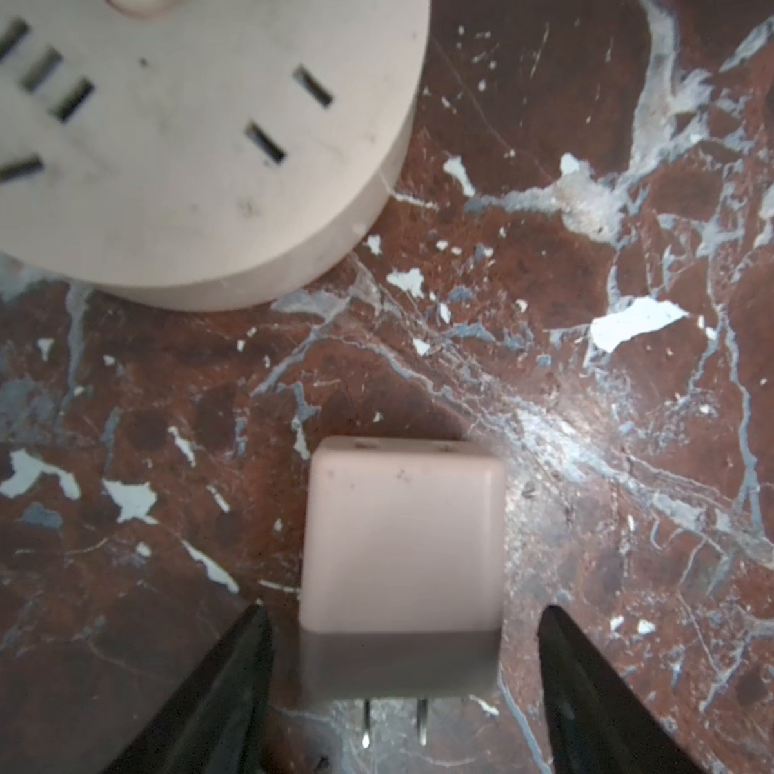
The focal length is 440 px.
To keep a tool well away from the round socket at pixel (167, 201), on which side of the pink plug at pixel (398, 536) should it wait, left or right in the image?
Answer: right
Listing the pink plug at pixel (398, 536) and the round socket at pixel (167, 201) by position from left to right, someone accidentally reversed the order. Which ended up last, the round socket at pixel (167, 201) or the pink plug at pixel (398, 536)?
Answer: the round socket
If the picture were flipped upside down, would the pink plug at pixel (398, 536) be below the round socket at pixel (167, 201)?
Answer: no
